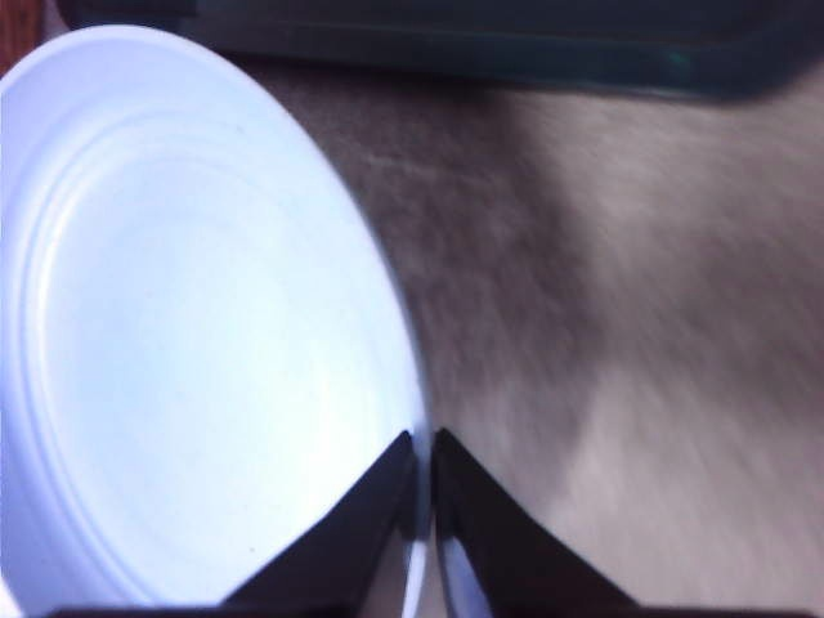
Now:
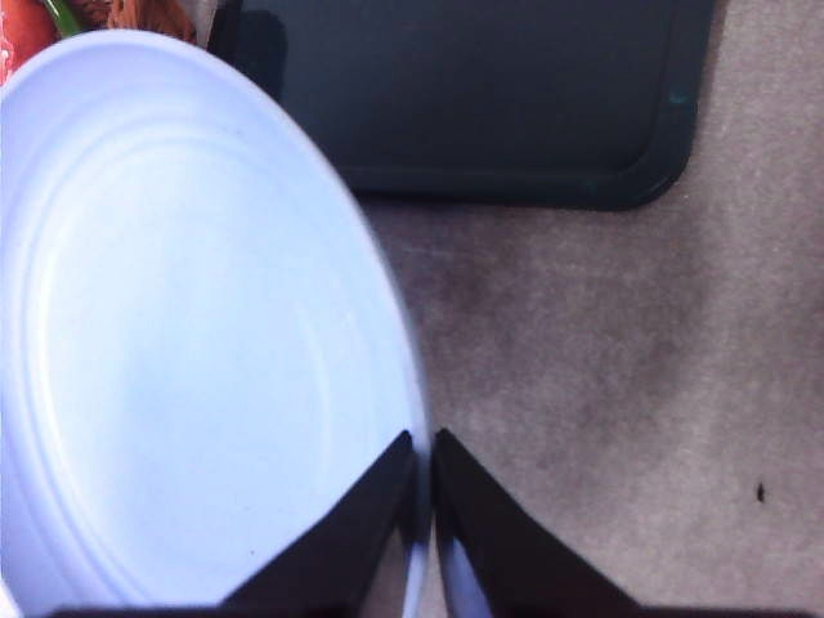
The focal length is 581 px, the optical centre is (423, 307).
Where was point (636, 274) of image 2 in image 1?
[743, 223]
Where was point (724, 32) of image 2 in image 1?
out of view
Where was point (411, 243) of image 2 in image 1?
[374, 151]
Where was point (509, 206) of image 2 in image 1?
[527, 92]
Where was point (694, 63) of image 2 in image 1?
out of view
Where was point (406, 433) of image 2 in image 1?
on the gripper
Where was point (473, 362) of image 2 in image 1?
[466, 342]
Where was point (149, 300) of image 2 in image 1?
out of view
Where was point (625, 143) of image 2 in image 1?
out of view
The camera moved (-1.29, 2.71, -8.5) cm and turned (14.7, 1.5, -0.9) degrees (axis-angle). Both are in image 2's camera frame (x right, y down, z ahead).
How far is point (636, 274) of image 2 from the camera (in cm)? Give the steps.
Match in image 1: (743, 223)
Lens distortion: small
Corrected for the turn = (743, 223) rotated by (-14.7, -1.5, 0.9) degrees = (723, 378)
Parallax in y = 378 - 274 = 104 px
Pixels from centre = 378 - 307 = 71 px
Depth = (focal length × move down - pixels from centre × move ahead) / parallax = (581 × 2.71 - 71 × (-8.5)) / 104 = (1574.51 - (-603.5)) / 104 = 2178.01 / 104 = 20.9 cm
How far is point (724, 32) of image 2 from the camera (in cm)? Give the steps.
Match in image 1: out of view, so can't triangulate
Depth by eye ≈ 20.7 cm
